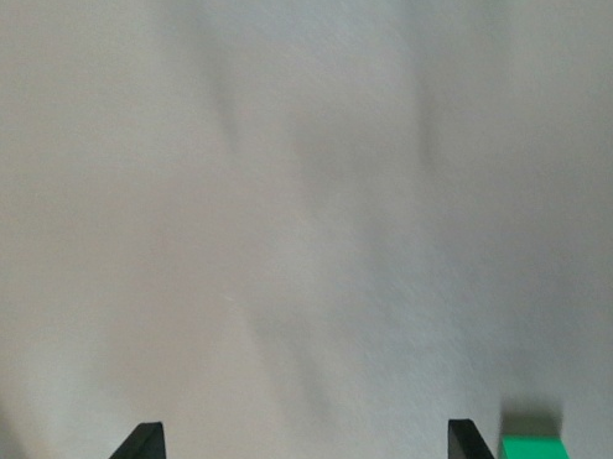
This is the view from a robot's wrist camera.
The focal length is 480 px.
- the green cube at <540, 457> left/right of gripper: right
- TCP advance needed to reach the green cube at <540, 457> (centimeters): 10.1
